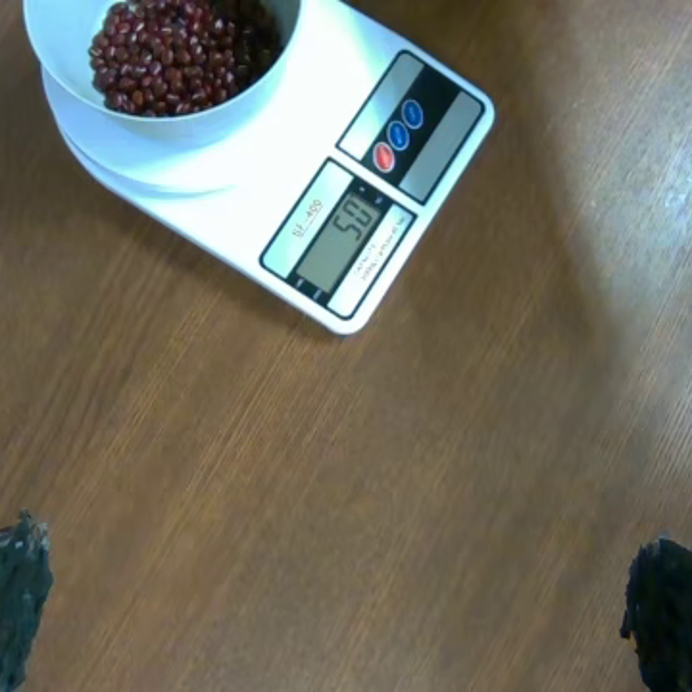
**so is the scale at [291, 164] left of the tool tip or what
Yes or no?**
Yes

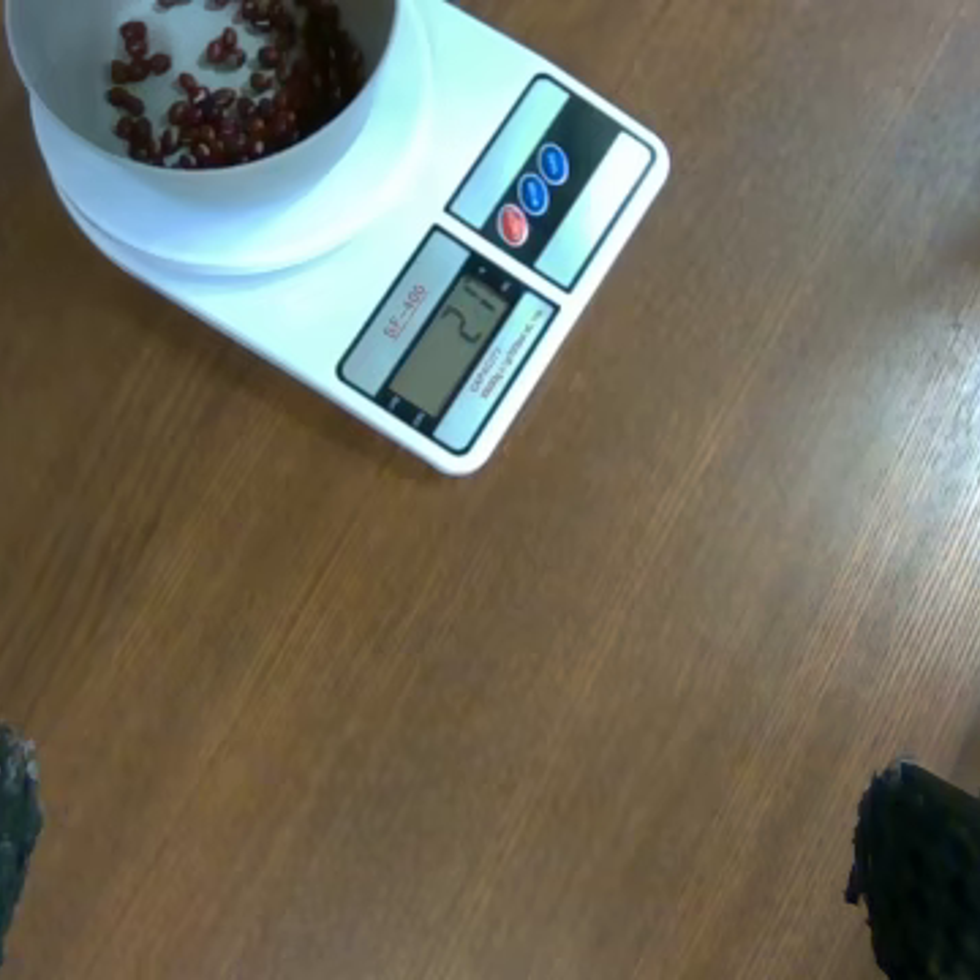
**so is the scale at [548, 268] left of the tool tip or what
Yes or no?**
No

